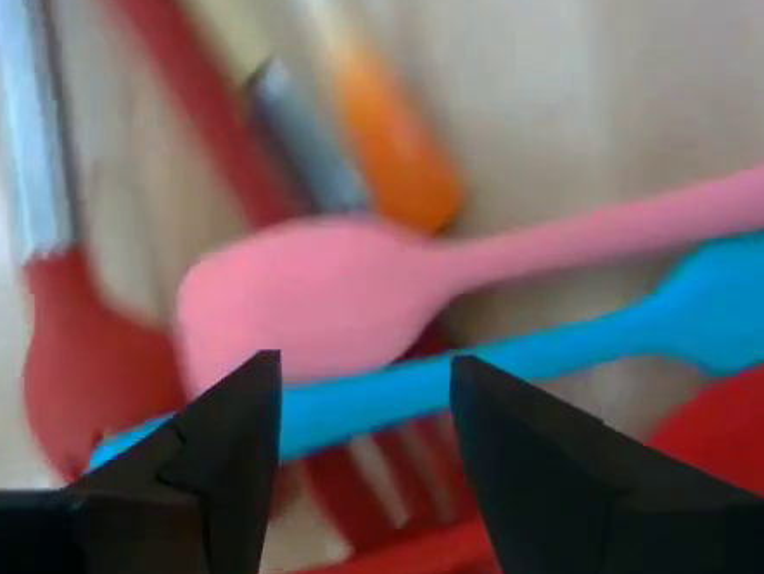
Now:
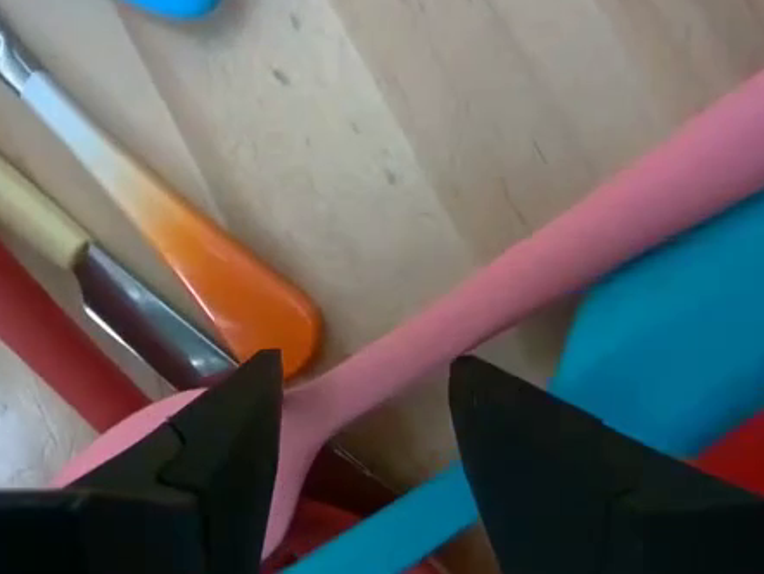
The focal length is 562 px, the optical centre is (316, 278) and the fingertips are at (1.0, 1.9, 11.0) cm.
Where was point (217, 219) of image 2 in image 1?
[400, 78]
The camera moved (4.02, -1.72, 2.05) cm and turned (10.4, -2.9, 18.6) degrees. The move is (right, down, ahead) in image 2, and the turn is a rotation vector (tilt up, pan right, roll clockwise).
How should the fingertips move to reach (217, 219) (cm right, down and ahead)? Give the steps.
Same point in image 1: (400, 78)
Lens distortion: small
Without the rotation = (400, 78) rotated by (-10.4, 2.9, -18.6) degrees = (375, 165)
Shift in x = 375 − 217 = 158 px
Pixels from centre = 375 − 316 = 59 px
Depth = (focal length × move right − pixels from centre × move ahead) ÷ shift = (562 × 4.02 − 59 × 2.05) ÷ 158 = (2259.24 − 120.95) ÷ 158 = 2138.29 ÷ 158 = 13.5 cm
Right of the camera = (x − centre x) × depth ÷ focal length = (217 − 316) × 13.5 ÷ 562 = -2.4 cm
Down from the camera = (y − centre y) × depth ÷ focal length = (219 − 278) × 13.5 ÷ 562 = -1.4 cm
From the fingertips = (right, down, depth) − fingertips = (-2.4, -1.4, 13.5) − (1.0, 1.9, 11.0) = (-3.4, -3.3, 2.5) cm
Would the fingertips close on that exact spot? no
